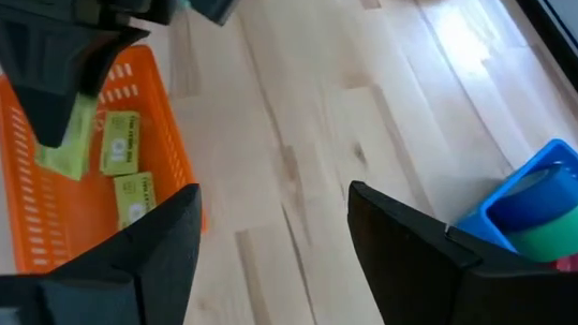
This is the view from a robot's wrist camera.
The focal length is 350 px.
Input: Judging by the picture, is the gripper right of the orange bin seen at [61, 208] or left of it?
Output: right
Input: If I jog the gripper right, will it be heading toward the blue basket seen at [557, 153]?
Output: yes
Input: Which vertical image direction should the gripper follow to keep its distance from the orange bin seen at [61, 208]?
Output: up
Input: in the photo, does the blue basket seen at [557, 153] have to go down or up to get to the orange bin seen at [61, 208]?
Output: down
